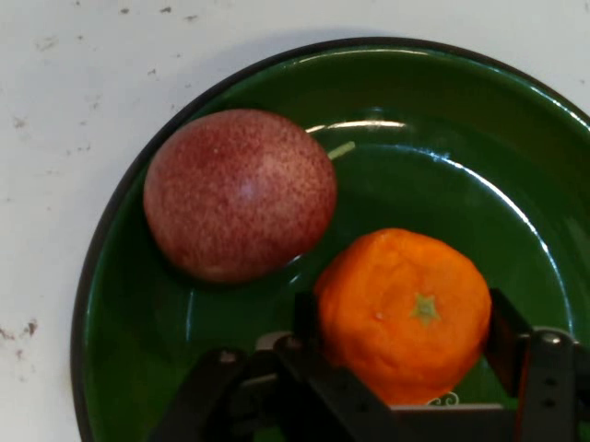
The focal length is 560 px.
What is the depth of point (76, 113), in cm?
24.0
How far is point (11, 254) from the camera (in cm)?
22.3
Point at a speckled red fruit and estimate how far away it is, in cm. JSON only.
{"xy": [241, 188], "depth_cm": 17.6}
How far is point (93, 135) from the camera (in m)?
0.238
